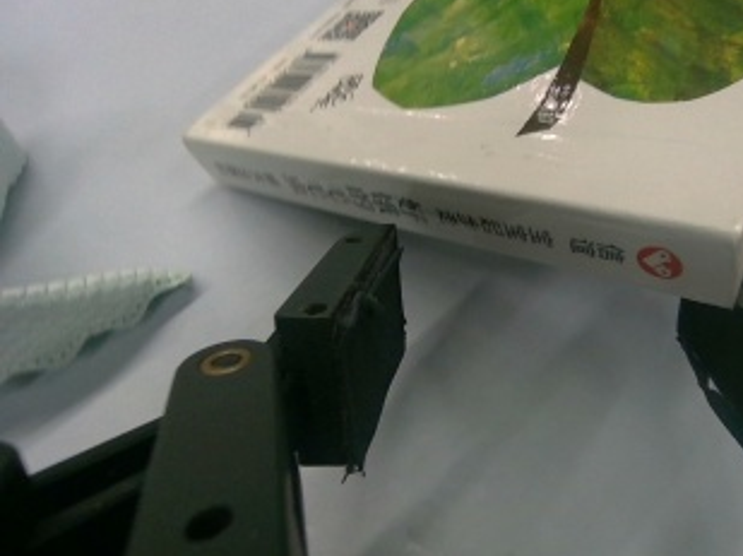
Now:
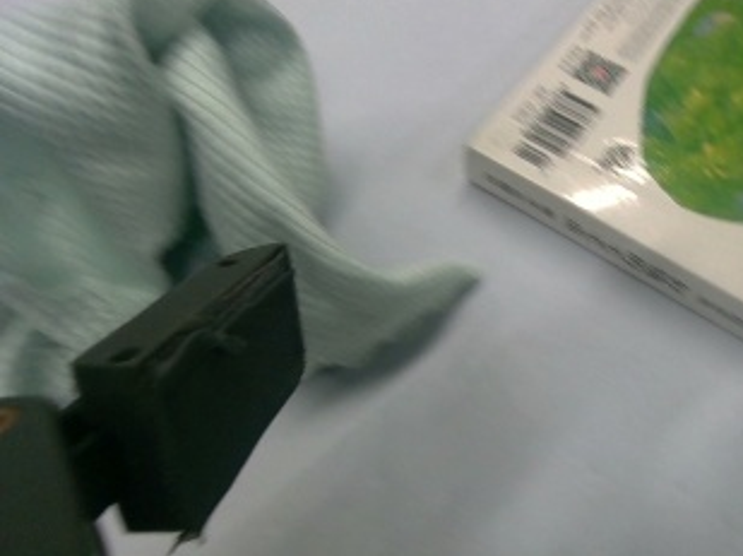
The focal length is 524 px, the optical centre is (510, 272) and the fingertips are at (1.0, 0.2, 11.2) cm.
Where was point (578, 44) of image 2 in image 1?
[339, 11]
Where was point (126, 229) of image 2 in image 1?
out of view
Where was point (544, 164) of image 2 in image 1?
[254, 126]
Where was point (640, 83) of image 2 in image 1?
[398, 15]
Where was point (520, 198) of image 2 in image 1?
[247, 177]
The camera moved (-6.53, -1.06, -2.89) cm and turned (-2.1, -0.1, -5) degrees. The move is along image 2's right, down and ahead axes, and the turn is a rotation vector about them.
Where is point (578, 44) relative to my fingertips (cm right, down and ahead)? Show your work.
Same point in image 1: (339, 11)
Lens distortion: small
Corrected for the turn = (339, 11) rotated by (2.1, 0.1, 5) degrees = (361, -28)
Parallax in x = 361 − 578 = -217 px
Pixels from centre = 361 − 510 = -149 px
Depth = (focal length × move right − pixels from centre × move ahead) / parallax = (524 × (-6.53) − (-149) × (-2.89)) / (-217) = (-3421.72 − 430.61) / (-217) = -3852.33 / (-217) = 17.8 cm
Right of the camera = (x − centre x) × depth / focal length = (578 − 510) × 17.8 / 524 = 2.3 cm
Down from the camera = (y − centre y) × depth / focal length = (44 − 272) × 17.8 / 524 = -7.7 cm
Offset = (right, down, depth) − fingertips = (2.3, -7.7, 17.8) − (1.0, 0.2, 11.2) = (1.3, -7.9, 6.6) cm
If I closed now, would that point be between the fingertips? no
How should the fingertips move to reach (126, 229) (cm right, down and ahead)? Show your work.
Same point in image 1: out of view, so can't triangulate
Estimated depth ≈ 11.7 cm
Right of the camera = (x − centre x) × depth / focal length = (126 − 510) × 11.7 / 524 = -8.6 cm
Down from the camera = (y − centre y) × depth / focal length = (229 − 272) × 11.7 / 524 = -1.0 cm
Offset = (right, down, depth) − fingertips = (-8.6, -1.0, 11.7) − (1.0, 0.2, 11.2) = (-9.6, -1.2, 0.5) cm
If I closed now, would that point be between the fingertips? no
